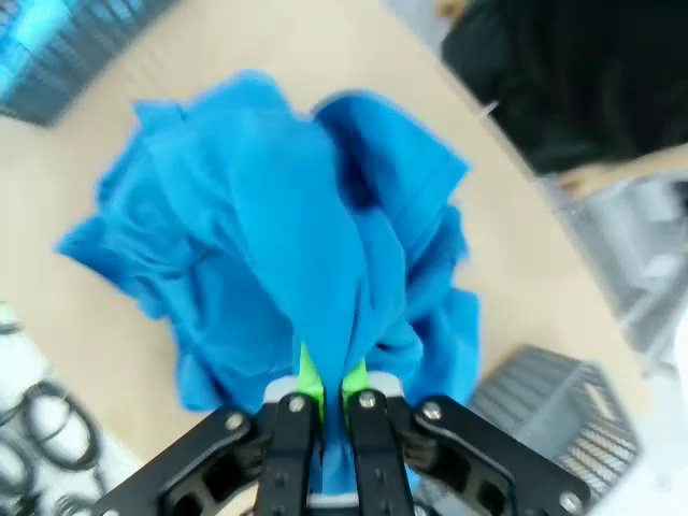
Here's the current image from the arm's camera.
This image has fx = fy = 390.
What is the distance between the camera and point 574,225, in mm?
1404
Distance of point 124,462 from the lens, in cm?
53.9
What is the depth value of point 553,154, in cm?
54.3
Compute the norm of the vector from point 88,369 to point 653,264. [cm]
209.5
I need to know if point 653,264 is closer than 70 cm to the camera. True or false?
False
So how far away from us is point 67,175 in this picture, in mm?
367
